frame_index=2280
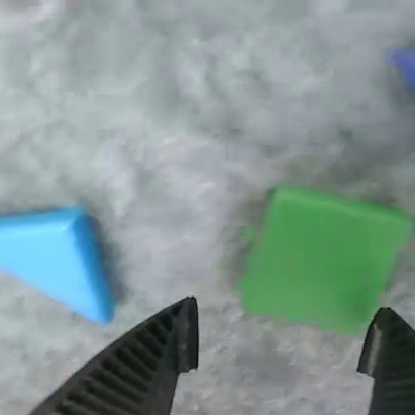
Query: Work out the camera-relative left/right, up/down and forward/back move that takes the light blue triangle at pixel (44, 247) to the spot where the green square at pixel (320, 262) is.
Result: 7.1 centimetres right, 0.4 centimetres down, 0.2 centimetres back
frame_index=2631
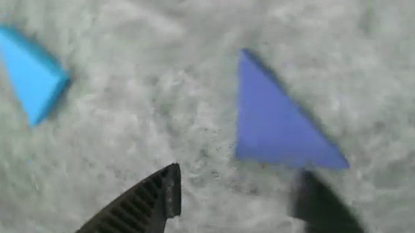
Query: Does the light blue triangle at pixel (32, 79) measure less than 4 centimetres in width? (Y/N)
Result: Y
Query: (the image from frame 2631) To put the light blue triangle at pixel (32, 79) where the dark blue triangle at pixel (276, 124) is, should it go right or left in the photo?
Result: right
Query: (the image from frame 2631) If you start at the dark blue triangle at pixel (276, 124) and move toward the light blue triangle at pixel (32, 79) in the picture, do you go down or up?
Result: up
